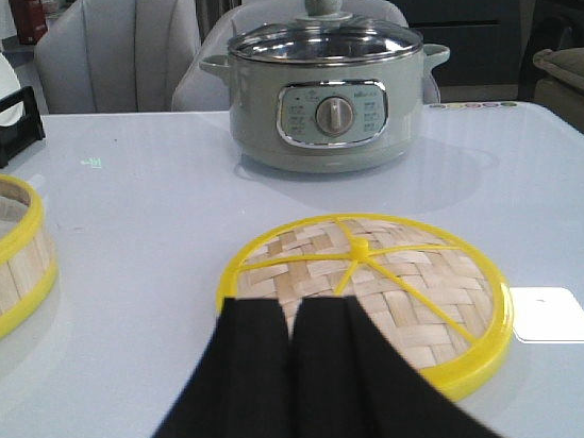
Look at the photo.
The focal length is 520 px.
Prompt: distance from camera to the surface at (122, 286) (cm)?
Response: approximately 44.3 centimeters

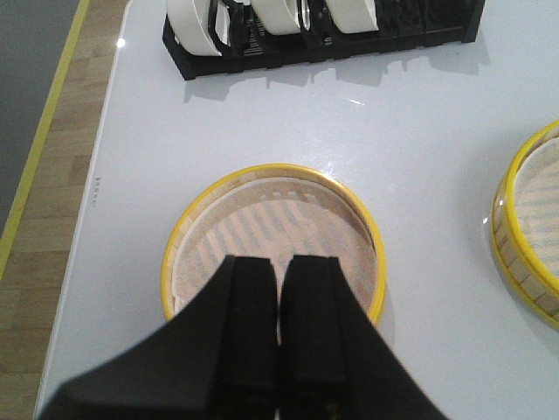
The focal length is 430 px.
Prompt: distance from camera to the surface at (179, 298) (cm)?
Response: approximately 43.9 centimeters

